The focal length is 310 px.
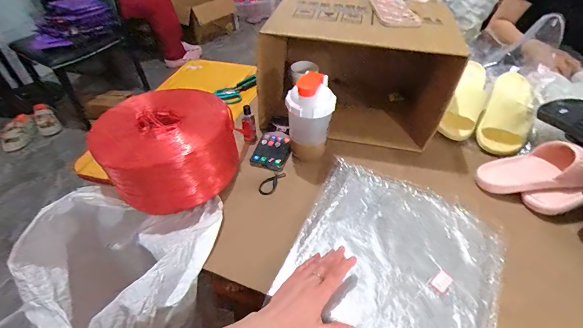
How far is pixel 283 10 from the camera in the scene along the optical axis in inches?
27.64

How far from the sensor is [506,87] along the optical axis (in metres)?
0.812

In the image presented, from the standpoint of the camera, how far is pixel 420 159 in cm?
75.9

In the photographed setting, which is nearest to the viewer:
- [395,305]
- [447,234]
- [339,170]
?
[395,305]

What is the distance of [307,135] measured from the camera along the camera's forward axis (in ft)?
2.162

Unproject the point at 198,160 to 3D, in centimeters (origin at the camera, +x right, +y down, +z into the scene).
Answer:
(-16.5, -0.5, 54.9)

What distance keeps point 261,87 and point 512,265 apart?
1.986ft

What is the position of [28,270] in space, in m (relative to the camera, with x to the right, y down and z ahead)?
(-0.464, 0.188, 0.546)

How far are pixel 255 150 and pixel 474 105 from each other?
572 mm

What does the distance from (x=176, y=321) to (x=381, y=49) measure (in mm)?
631

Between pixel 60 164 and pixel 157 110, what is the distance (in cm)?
120.0

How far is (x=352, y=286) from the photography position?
496 mm

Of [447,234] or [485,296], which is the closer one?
[485,296]

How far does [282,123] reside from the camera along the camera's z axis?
78.1cm

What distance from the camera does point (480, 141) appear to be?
0.753 m

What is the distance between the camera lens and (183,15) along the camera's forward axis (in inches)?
93.58

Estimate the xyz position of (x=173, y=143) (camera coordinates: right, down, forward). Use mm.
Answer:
(-210, -37, 551)

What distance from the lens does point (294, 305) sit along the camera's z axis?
17.49 inches

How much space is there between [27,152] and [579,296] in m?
2.232

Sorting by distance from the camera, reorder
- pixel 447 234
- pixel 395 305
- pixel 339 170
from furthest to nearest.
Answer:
1. pixel 339 170
2. pixel 447 234
3. pixel 395 305

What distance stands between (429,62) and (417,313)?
0.467m

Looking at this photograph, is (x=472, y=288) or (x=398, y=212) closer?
(x=472, y=288)

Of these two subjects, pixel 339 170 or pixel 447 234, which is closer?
pixel 447 234
